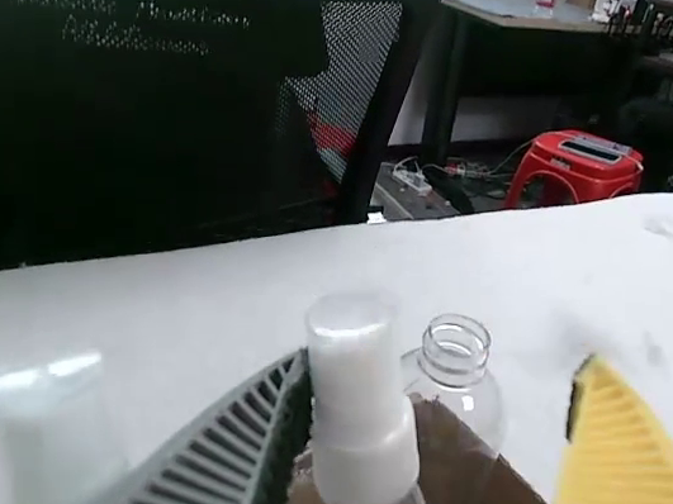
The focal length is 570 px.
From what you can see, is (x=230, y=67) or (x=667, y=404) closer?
(x=667, y=404)

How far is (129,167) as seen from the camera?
48.9cm

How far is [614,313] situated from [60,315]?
0.33 metres

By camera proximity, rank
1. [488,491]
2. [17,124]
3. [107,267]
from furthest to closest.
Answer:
[17,124]
[107,267]
[488,491]

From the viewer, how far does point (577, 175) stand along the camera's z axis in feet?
4.76

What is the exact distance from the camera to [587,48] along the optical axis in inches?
78.80

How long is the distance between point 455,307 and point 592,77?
201.8cm

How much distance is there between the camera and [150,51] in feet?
1.33

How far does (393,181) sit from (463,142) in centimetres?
36.6

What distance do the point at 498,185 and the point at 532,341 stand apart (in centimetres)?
186.8

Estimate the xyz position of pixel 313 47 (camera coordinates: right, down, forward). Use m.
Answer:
(-0.018, -0.160, 0.446)

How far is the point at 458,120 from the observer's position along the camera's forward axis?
7.283ft

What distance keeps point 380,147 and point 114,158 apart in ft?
0.82

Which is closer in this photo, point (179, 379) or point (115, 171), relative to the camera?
point (179, 379)

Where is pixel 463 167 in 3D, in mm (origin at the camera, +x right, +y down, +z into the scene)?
(495, -329, 2210)

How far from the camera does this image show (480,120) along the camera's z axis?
2.25m

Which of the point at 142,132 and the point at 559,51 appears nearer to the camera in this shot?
the point at 142,132

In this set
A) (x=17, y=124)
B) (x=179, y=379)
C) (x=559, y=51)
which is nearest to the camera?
(x=179, y=379)

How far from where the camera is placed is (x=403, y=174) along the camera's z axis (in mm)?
2215

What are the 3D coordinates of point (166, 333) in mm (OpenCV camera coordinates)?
(-91, 44, 313)

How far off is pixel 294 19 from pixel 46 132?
207 mm

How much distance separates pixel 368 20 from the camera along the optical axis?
43.9 cm

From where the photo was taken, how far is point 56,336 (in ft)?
1.00
